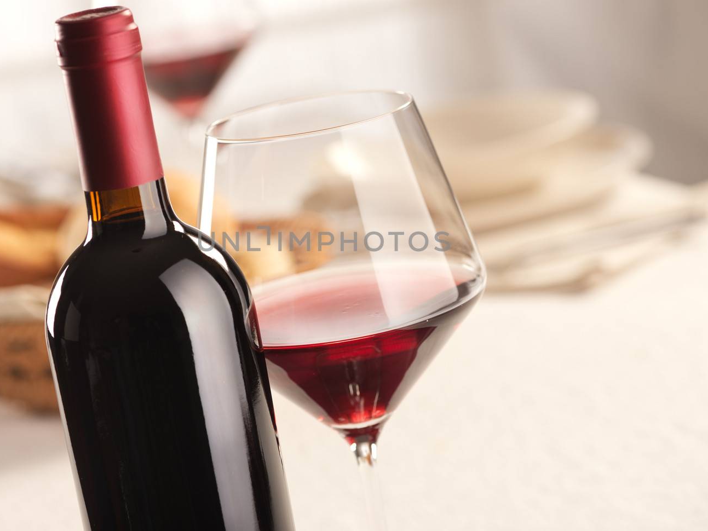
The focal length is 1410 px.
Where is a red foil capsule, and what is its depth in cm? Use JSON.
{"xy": [109, 98], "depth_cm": 52.1}
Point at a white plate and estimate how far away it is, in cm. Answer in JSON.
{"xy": [567, 179], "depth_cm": 105.1}
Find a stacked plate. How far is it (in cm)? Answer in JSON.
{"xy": [531, 154], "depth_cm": 103.0}
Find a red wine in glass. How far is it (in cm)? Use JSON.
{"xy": [360, 336], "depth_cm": 58.6}
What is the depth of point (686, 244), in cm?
95.9
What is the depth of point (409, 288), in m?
0.593
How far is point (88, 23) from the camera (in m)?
0.510
